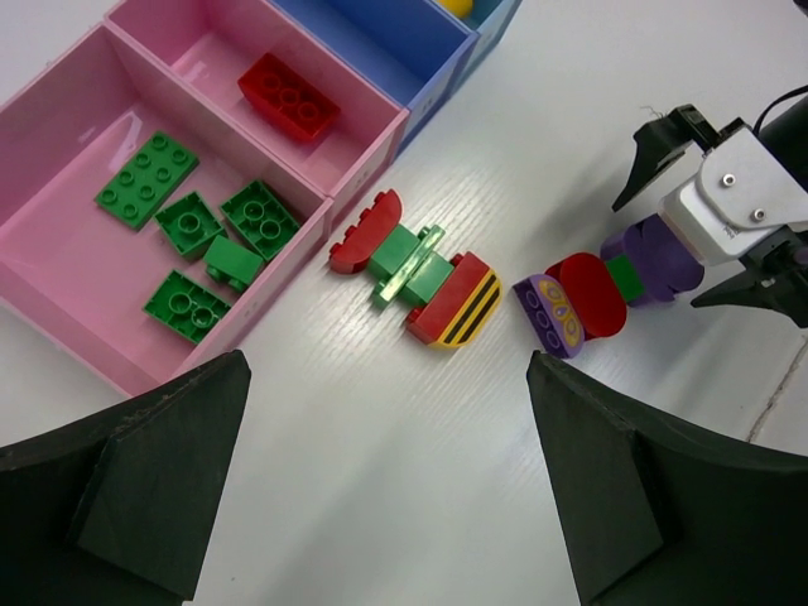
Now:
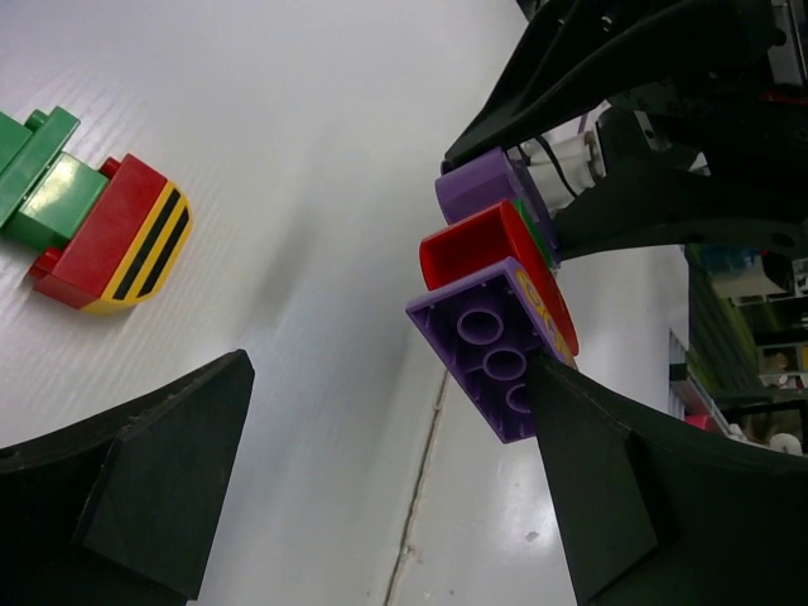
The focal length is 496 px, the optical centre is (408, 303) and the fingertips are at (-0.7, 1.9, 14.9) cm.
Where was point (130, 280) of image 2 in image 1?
[455, 332]
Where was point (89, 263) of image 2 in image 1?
[434, 318]
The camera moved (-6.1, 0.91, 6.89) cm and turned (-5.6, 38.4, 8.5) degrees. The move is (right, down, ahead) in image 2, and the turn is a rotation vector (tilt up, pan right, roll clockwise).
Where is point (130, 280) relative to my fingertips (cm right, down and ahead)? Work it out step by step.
Same point in image 1: (455, 332)
Lens distortion: small
Without the rotation = (455, 332) rotated by (5.6, -38.4, -8.5) degrees = (88, 303)
Disparity in x = 88 - 130 = -42 px
Pixels from centre = 88 - 408 = -320 px
Depth = (focal length × move right - pixels from centre × move ahead) / disparity = (496 × (-6.1) - (-320) × 6.89) / (-42) = (-3025.6 - (-2204.8)) / (-42) = -820.8 / (-42) = 19.5 cm
Right of the camera = (x - centre x) × depth / focal length = (130 - 408) × 19.5 / 496 = -10.9 cm
Down from the camera = (y - centre y) × depth / focal length = (280 - 303) × 19.5 / 496 = -0.9 cm
From the fingertips = (right, down, depth) - fingertips = (-10.9, -0.9, 19.5) - (-0.7, 1.9, 14.9) = (-10.2, -2.8, 4.6) cm
Is that point where the fingertips would close? no
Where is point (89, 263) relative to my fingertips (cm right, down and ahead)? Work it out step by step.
Same point in image 1: (434, 318)
Lens distortion: small, but there's too little parallax to triangulate reliably
Depth by eye ≈ 19.6 cm
Right of the camera ≈ -12.8 cm
Down from the camera ≈ -1.6 cm
From the fingertips = (right, down, depth) - fingertips = (-12.8, -1.6, 19.6) - (-0.7, 1.9, 14.9) = (-12.1, -3.5, 4.7) cm
Is that point where the fingertips would close? no
